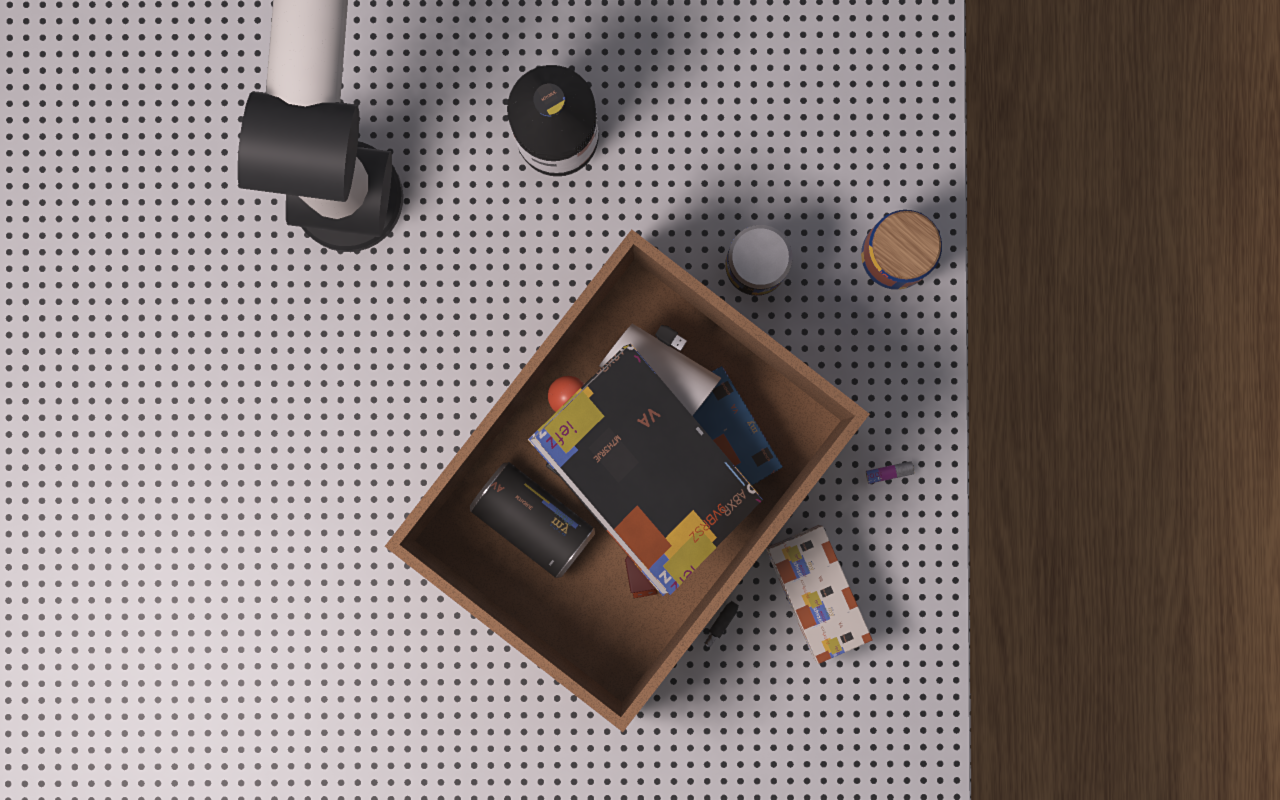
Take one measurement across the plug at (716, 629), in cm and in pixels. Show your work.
Actual size ≈ 5.4 cm
Edge pixels: (706, 645), (735, 603)
Size in pixels = √((735 - 706)² + (645 - 603)²) = 51 px
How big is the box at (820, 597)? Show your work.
Actual size ≈ 13.1 cm
Edge pixels: (793, 536), (844, 652)
Size in pixels = √((844 - 793)² + (652 - 536)²) = 127 px
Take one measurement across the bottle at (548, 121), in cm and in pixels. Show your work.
Actual size ≈ 8.6 cm
Edge pixels: (513, 134), (595, 106)
Size in pixels = √((595 - 513)² + (134 - 106)²) = 87 px
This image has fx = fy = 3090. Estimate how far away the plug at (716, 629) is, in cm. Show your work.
Depth = focal length · actual size / size in pixels = 3090 · 5.4 / 51 = 327.2 cm
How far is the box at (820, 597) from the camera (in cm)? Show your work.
Depth = focal length · actual size / size in pixels = 3090 · 13.1 / 127 = 318.7 cm
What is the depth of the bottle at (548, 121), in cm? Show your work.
Depth = focal length · actual size / size in pixels = 3090 · 8.6 / 87 = 305.4 cm
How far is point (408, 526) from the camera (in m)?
3.067
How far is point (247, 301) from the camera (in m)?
3.294
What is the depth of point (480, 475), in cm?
328.6
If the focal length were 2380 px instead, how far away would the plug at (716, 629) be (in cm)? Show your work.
Depth = focal length · actual size / size in pixels = 2380 · 5.4 / 51 = 252.0 cm
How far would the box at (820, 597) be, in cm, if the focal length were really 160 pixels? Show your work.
Depth = focal length · actual size / size in pixels = 160 · 13.1 / 127 = 16.5 cm
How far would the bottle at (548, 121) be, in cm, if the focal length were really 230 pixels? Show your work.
Depth = focal length · actual size / size in pixels = 230 · 8.6 / 87 = 22.7 cm
